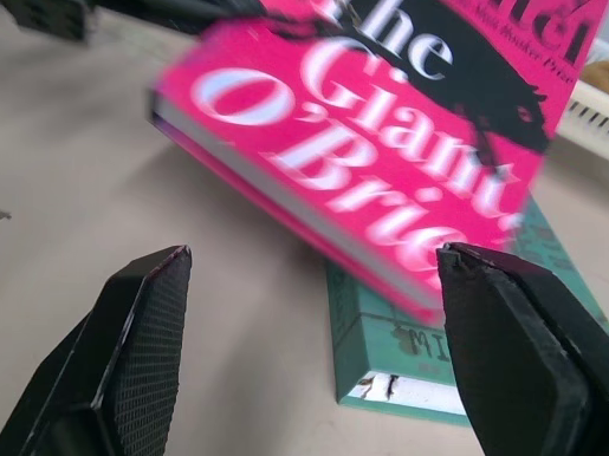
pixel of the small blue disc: no small blue disc visible
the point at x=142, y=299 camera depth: 7 cm
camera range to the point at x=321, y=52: 20 cm
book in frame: yes
